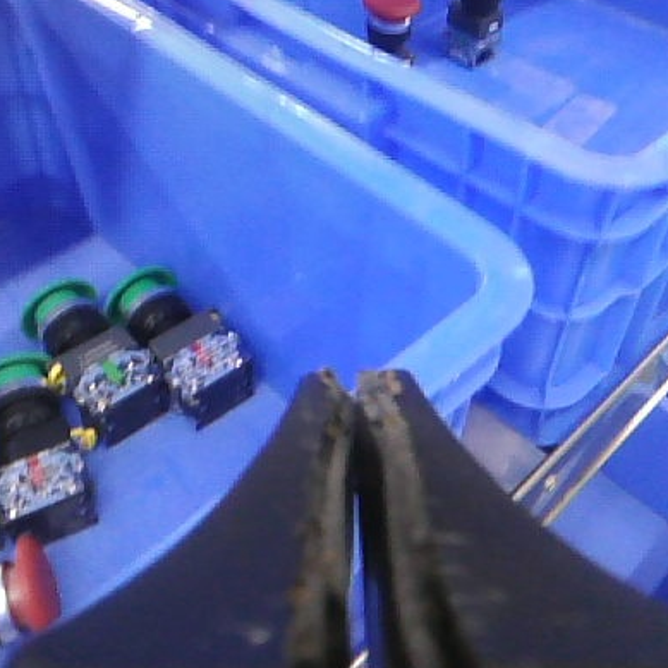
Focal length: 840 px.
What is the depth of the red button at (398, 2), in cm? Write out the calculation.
Actual size ≈ 3.8 cm
Edge pixels: (363, 2), (421, 2)
Apparent size = 421 - 363 = 58 px
Distance = focal length · actual size / apparent size = 840 · 3.8 / 58 = 55.0 cm
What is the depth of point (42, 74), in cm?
44.4
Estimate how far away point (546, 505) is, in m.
0.372
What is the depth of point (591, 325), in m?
0.350
